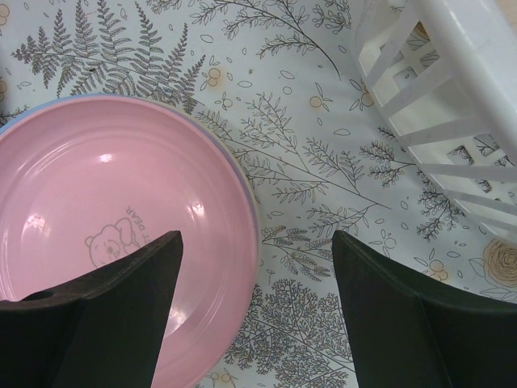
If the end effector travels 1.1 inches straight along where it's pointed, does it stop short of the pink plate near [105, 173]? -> yes
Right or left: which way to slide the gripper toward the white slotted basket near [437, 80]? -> right
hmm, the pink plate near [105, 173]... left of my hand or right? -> left
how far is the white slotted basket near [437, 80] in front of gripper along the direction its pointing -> 1.0 inches
